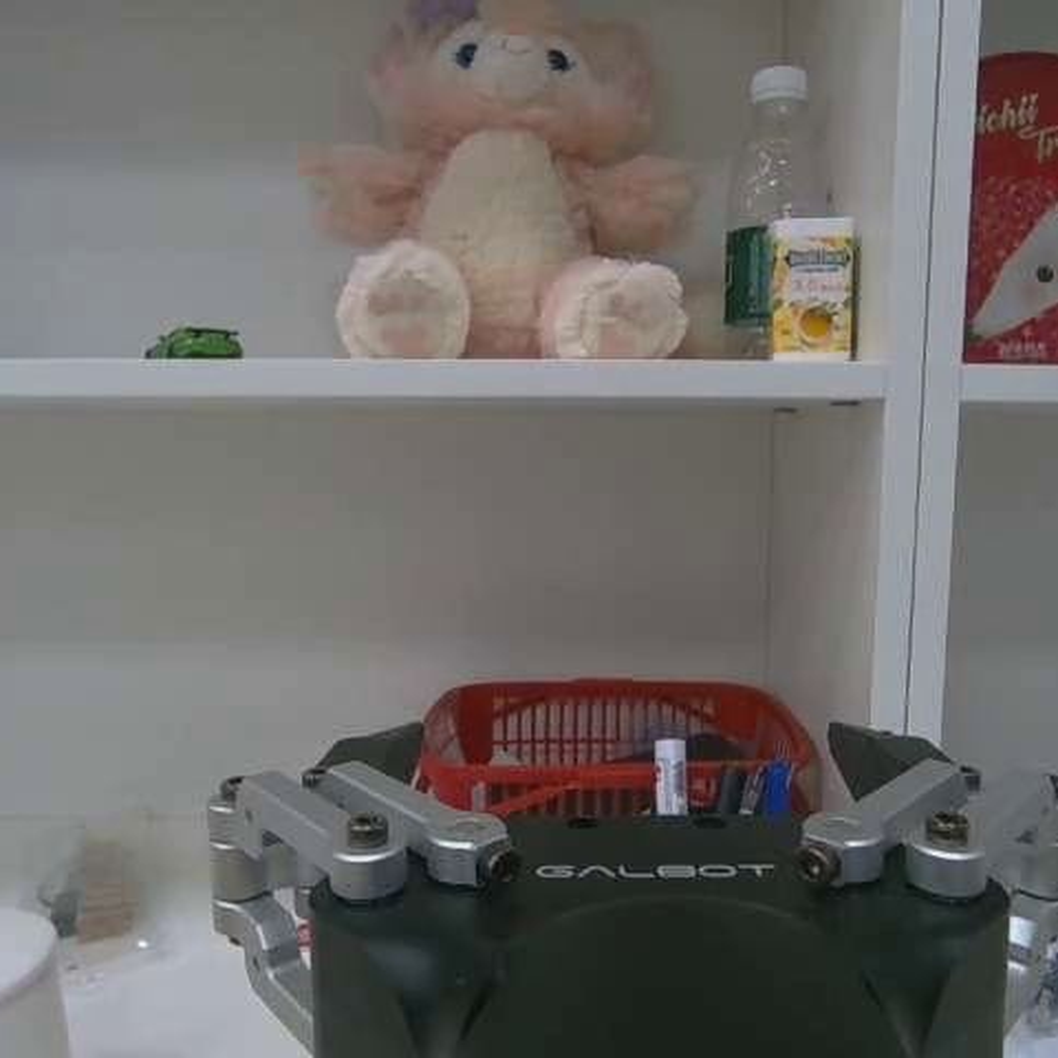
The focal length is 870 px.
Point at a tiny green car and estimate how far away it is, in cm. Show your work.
Position in the image: (197, 344)
Edges: (153, 342), (241, 342)
Apparent span = 241 - 153 = 88 px
Real span ~ 5.2 cm
Depth = focal length * real span / apparent span = 870 * 5.2 / 88 = 51.4 cm
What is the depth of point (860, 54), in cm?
47.2
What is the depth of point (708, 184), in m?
0.646
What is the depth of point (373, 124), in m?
0.641
